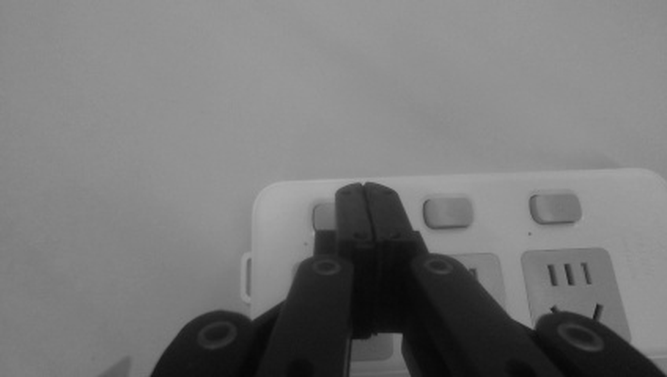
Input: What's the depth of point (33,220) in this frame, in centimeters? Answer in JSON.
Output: {"value_cm": 15.5}
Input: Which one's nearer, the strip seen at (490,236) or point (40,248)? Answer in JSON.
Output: {"value": "strip seen at (490,236)"}
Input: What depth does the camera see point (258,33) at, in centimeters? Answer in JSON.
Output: {"value_cm": 18.5}
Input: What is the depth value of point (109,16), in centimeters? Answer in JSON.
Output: {"value_cm": 18.5}
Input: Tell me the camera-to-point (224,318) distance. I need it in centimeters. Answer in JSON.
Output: {"value_cm": 6.1}
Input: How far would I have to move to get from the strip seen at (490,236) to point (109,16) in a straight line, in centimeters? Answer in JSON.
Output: {"value_cm": 22.1}
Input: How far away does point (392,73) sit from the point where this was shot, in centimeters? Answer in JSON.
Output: {"value_cm": 18.1}
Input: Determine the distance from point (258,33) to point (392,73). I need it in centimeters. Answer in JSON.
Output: {"value_cm": 7.5}
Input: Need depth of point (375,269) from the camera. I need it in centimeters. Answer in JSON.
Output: {"value_cm": 8.0}
